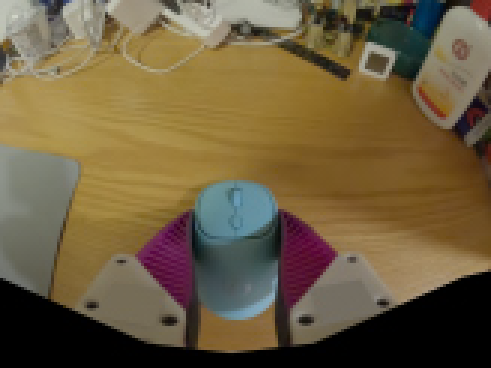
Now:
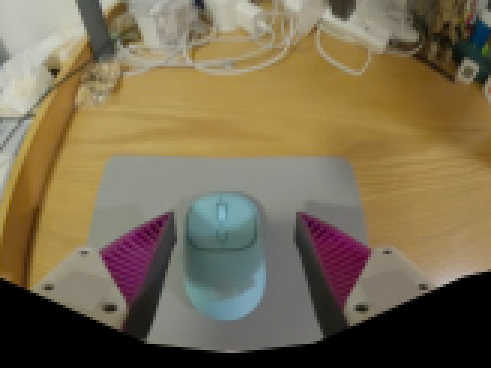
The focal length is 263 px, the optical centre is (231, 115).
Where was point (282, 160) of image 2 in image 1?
[36, 154]
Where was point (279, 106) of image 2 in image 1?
[63, 107]
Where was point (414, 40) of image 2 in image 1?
[288, 25]
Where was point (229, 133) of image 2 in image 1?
[22, 128]
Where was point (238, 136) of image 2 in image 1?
[25, 131]
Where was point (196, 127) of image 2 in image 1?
[11, 122]
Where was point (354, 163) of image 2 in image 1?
[85, 168]
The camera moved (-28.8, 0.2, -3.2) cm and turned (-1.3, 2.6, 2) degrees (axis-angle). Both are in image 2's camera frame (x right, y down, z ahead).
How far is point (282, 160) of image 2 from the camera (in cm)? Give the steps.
In image 1: (36, 154)
Lens distortion: too large to triangulate
Estimated depth ≈ 26.2 cm
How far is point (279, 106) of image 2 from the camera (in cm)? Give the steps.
In image 1: (63, 107)
Lens distortion: too large to triangulate
Estimated depth ≈ 31.0 cm
